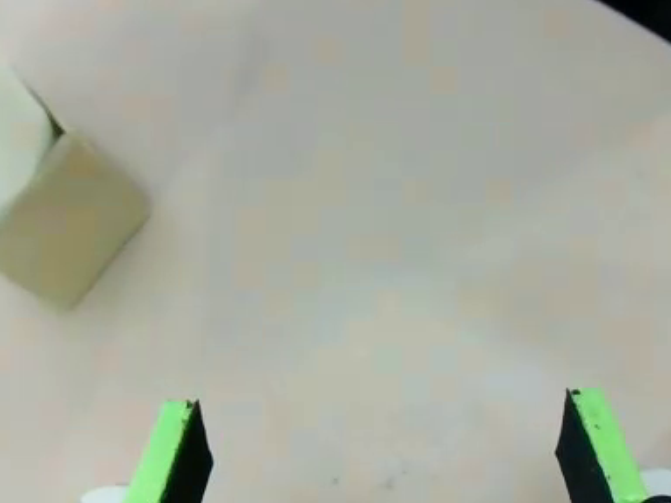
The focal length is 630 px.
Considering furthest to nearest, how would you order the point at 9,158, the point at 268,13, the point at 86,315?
the point at 268,13, the point at 86,315, the point at 9,158

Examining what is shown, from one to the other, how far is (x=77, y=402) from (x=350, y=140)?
0.719 ft

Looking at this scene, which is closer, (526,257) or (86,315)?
(526,257)

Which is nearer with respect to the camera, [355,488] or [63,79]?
[355,488]

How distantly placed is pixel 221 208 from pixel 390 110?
11.5 centimetres

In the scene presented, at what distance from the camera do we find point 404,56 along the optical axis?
382 millimetres

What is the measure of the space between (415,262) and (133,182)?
0.185 metres

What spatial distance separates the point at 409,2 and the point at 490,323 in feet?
0.728

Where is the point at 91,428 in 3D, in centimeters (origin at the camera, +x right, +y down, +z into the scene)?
(-13.7, 9.9, 33.1)

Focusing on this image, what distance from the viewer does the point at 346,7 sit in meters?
0.407

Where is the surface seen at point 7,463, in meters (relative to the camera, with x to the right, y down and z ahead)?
(-0.196, 0.127, 0.332)

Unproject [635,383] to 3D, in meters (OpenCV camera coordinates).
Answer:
(0.146, 0.065, 0.283)

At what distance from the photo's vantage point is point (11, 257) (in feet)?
1.000

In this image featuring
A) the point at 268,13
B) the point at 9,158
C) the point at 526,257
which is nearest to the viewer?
the point at 9,158

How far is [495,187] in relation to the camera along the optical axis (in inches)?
13.26

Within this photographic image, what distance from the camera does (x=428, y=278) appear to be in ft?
1.068

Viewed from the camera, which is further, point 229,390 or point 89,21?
point 89,21

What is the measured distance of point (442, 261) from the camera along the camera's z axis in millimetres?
328

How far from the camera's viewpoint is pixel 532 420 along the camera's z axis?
28.8cm

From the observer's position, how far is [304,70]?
39.3 cm

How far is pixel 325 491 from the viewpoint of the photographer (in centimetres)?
29.5

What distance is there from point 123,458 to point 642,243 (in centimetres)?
30.0

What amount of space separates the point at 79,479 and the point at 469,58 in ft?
1.103
